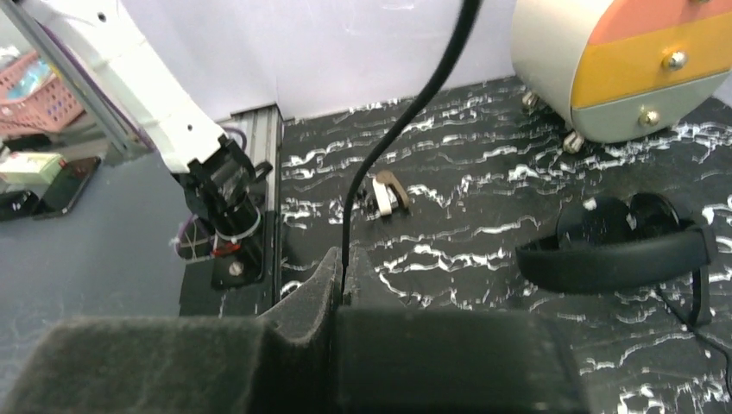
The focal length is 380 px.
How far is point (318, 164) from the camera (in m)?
0.623
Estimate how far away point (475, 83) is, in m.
0.711
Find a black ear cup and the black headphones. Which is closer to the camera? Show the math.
Black ear cup: at (593, 224), depth ≈ 41.7 cm
Black headphones: at (621, 246), depth ≈ 29.0 cm
Compare the depths: 29.0 < 41.7
Closer: black headphones
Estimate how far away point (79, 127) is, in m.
0.807
